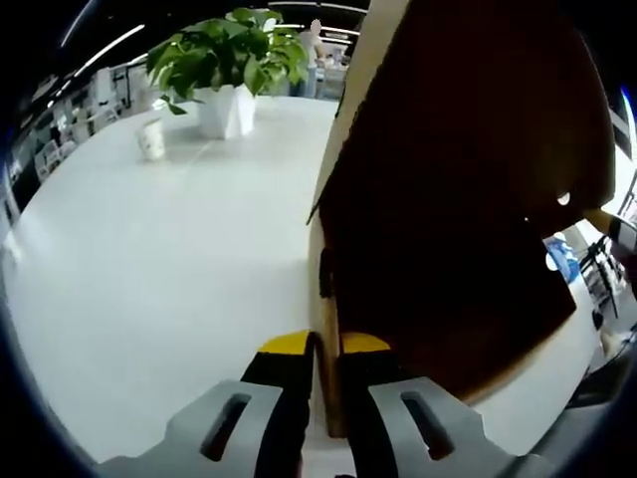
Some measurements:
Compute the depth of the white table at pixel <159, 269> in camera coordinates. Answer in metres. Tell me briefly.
0.174 m from the camera.
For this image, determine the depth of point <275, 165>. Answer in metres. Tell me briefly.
Maybe 0.336 m.
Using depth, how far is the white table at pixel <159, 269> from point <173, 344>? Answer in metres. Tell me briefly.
I'd say 0.087 m.
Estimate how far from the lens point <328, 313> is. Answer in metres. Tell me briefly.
0.094 m, roughly.
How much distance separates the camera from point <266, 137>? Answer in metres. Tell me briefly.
Approximately 0.419 m.
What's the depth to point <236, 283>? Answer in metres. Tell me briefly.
Around 0.183 m.
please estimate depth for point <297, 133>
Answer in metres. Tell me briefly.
That's 0.454 m.
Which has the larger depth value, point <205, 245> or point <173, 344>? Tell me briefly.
Point <205, 245> is the more distant one.
